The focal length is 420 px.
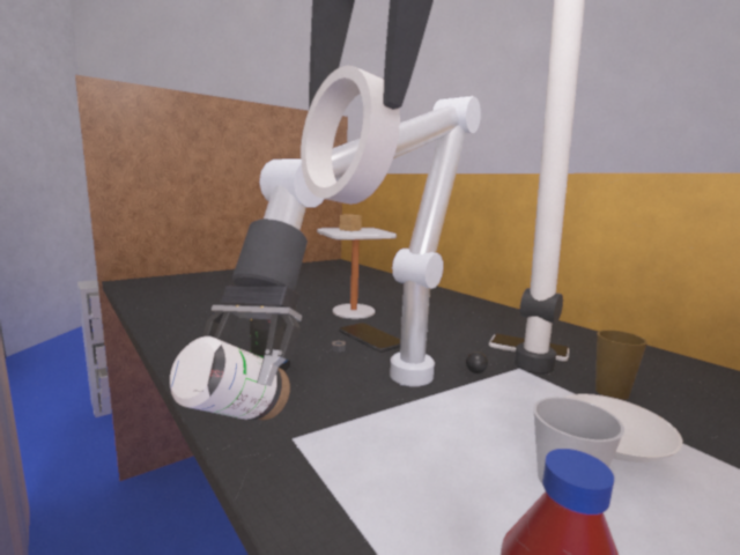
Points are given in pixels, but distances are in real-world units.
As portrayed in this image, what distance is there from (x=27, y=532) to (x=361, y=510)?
1336mm

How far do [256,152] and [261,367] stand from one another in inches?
50.17

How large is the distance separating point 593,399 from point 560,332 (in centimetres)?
38.9

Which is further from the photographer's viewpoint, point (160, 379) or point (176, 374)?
point (160, 379)

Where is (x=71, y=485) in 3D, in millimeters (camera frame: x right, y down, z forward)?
(-1019, 708, 1425)

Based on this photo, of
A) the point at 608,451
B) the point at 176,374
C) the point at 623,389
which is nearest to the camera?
the point at 176,374

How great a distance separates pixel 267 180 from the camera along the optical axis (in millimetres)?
499

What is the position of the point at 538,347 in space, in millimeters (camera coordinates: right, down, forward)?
(302, 126, 751)

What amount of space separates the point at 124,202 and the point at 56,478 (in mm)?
999

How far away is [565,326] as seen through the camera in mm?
1018

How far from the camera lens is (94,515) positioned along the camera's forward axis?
4.271 feet

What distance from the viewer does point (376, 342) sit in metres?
0.85

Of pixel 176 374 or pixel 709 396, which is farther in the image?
pixel 709 396

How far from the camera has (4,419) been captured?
1.05m

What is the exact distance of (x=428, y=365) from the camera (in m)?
0.69

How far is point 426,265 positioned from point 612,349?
31.8 centimetres

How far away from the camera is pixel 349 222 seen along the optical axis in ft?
3.34

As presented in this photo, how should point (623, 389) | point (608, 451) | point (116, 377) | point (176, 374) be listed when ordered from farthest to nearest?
1. point (116, 377)
2. point (623, 389)
3. point (608, 451)
4. point (176, 374)

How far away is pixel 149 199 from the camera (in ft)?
4.39

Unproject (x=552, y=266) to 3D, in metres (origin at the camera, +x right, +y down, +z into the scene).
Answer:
(0.310, -0.019, 0.712)

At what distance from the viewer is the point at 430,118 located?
2.081ft

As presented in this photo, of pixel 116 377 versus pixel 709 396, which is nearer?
pixel 709 396

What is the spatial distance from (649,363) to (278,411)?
738 mm
